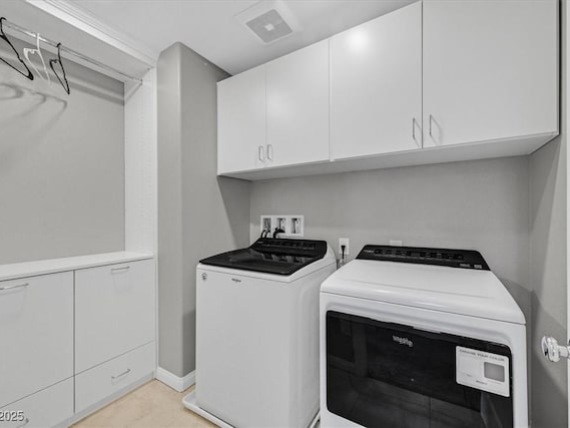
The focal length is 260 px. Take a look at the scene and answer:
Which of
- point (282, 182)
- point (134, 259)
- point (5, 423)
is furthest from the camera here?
point (282, 182)

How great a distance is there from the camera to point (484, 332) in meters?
0.92

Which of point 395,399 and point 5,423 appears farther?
point 5,423

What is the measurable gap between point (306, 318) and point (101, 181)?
1.85m

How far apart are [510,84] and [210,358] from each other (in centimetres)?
206

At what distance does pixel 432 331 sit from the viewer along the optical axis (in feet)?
3.30

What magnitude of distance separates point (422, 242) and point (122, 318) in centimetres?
205

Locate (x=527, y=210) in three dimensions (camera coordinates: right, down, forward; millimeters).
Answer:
(1316, -16, 1410)

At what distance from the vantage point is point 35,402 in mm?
1384

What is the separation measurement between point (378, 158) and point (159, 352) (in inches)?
81.5

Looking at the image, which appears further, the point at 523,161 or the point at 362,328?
the point at 523,161

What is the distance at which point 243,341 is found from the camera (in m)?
1.47

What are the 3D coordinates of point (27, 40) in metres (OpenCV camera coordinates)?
(-1.62, -1.09, 1.67)

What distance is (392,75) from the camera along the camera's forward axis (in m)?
1.37

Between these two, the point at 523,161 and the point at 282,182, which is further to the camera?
the point at 282,182

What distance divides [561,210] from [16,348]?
2.57 m

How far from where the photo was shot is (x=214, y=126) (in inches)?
83.1

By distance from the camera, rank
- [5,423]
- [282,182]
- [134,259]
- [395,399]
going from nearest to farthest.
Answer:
[395,399], [5,423], [134,259], [282,182]

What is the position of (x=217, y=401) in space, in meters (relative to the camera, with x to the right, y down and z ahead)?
(-0.39, 1.10, 1.55)

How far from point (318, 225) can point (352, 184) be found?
41 centimetres

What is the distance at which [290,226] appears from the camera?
2205 mm

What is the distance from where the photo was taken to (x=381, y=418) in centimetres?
111

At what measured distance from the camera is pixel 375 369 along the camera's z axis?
1127mm
